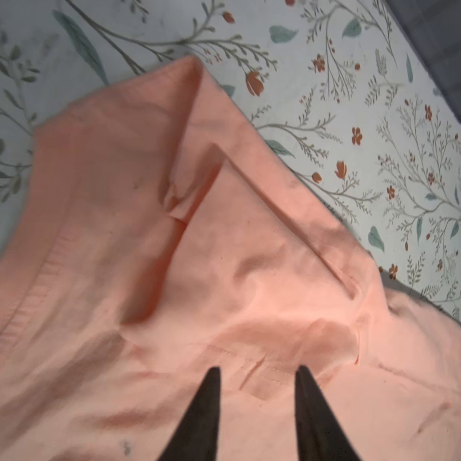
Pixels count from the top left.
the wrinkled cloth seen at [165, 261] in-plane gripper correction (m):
left by 0.05 / up by 0.00
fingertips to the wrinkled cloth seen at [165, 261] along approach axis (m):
0.07
